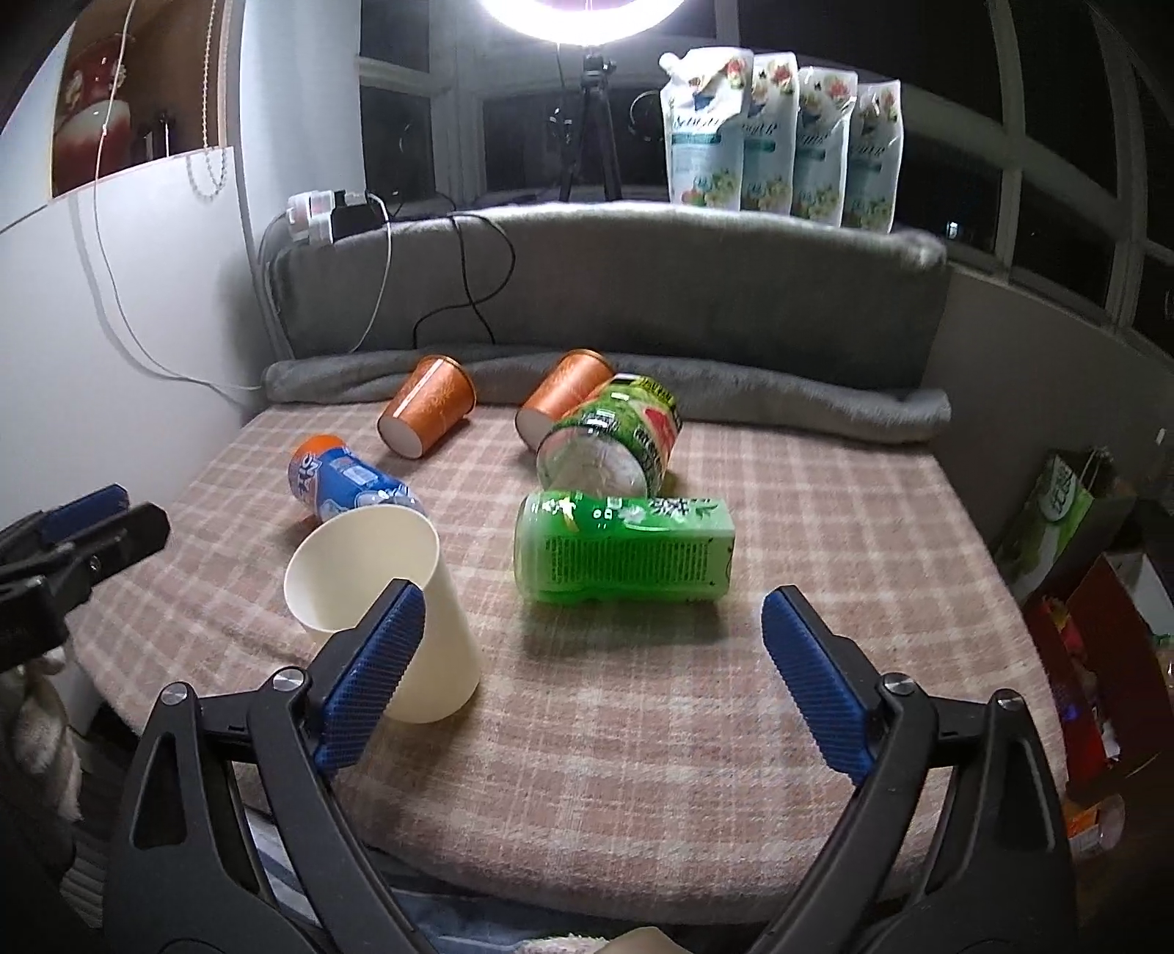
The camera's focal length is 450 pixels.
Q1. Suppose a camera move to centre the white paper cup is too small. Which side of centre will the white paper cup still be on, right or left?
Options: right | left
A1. left

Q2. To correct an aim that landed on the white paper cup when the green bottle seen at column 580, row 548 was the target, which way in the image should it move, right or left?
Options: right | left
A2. right

